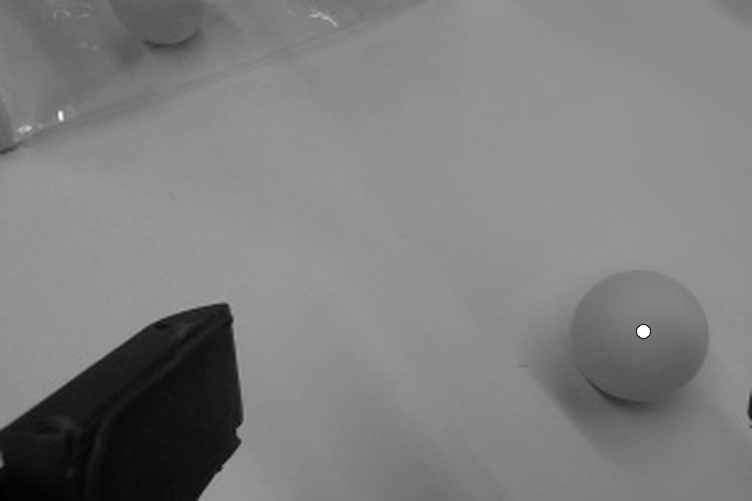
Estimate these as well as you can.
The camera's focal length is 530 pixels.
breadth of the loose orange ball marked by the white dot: 3.9 cm.
